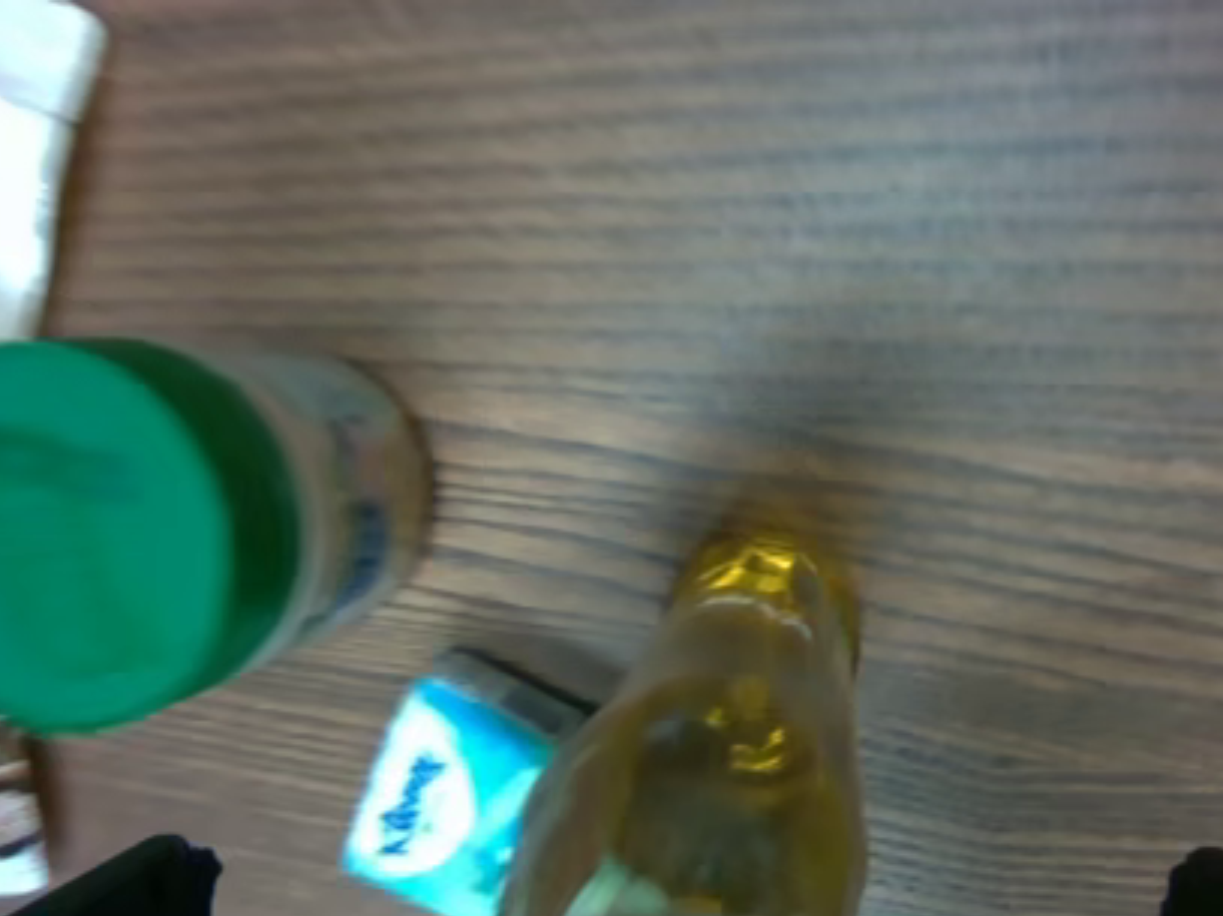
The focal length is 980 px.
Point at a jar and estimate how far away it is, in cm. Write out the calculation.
Location: (151, 506)
Edge pixels: (150, 343), (150, 710)
Apparent span = 710 − 343 = 367 px
True span ≈ 6.1 cm
Depth = focal length × true span ÷ apparent span = 980 × 6.1 ÷ 367 = 16.3 cm
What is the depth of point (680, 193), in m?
0.218
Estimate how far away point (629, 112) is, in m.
0.217
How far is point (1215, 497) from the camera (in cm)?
21.5
